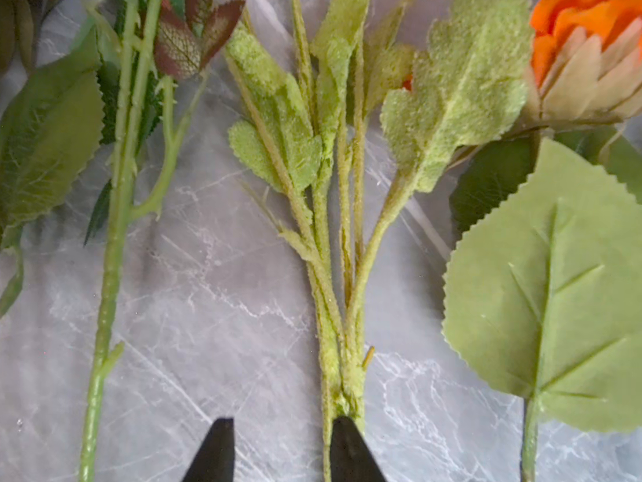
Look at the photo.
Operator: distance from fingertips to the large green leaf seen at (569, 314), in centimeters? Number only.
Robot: 9.9
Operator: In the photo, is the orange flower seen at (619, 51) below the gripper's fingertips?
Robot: nope
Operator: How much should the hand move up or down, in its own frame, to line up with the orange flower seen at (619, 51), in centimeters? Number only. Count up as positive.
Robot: 7.8
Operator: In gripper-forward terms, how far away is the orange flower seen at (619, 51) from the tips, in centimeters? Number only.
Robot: 5.4
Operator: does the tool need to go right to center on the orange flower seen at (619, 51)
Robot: yep
